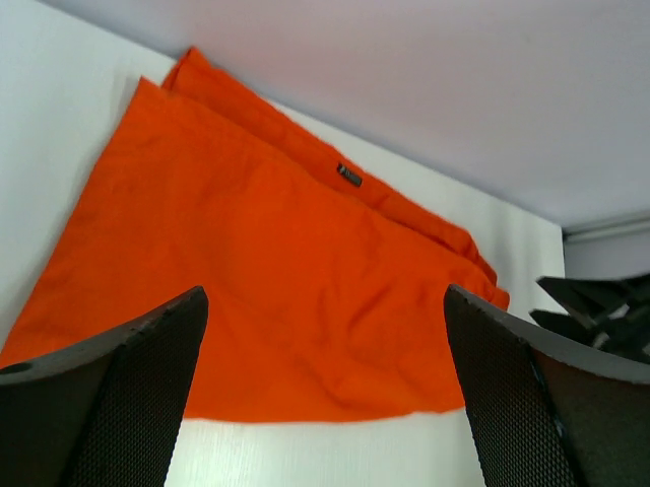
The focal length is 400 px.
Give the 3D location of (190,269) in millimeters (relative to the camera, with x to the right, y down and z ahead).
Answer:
(-127, 21, 365)

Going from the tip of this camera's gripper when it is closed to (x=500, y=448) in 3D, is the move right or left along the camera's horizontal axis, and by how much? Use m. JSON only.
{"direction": "right", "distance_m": 0.047}

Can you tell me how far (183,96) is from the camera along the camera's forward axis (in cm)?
38.6

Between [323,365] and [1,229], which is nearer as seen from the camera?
[1,229]

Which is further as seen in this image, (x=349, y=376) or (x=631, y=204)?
(x=631, y=204)

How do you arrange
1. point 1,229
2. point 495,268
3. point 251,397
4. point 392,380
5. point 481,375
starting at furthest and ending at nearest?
1. point 495,268
2. point 392,380
3. point 251,397
4. point 1,229
5. point 481,375

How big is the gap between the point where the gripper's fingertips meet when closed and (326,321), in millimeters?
292

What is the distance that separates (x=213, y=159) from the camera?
394 mm

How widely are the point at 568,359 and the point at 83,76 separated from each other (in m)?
0.42

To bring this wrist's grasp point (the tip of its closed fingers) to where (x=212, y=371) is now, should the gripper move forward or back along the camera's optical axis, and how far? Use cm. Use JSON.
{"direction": "forward", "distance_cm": 20.9}

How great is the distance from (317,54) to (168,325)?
0.35 m

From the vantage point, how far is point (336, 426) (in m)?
0.43

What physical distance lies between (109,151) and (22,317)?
150 millimetres

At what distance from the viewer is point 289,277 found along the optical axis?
1.379 feet

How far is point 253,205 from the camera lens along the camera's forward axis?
41.0cm

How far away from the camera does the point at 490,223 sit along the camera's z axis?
2.130 ft

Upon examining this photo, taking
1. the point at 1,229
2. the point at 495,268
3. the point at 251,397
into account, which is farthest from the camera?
the point at 495,268

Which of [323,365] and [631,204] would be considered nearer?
[323,365]

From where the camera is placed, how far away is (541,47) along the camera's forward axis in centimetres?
35.8

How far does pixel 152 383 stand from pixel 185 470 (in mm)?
294

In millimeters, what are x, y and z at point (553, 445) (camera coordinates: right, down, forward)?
(45, 40, 79)

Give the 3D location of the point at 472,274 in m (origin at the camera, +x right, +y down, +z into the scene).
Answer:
(0.205, 0.039, 0.563)

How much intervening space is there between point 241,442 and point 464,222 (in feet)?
1.45

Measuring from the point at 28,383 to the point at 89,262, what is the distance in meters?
0.29

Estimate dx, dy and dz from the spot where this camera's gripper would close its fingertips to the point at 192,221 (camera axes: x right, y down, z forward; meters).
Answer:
(-0.126, -0.041, 0.224)

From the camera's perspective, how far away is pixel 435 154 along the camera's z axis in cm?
56.1

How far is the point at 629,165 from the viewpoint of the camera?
0.55m
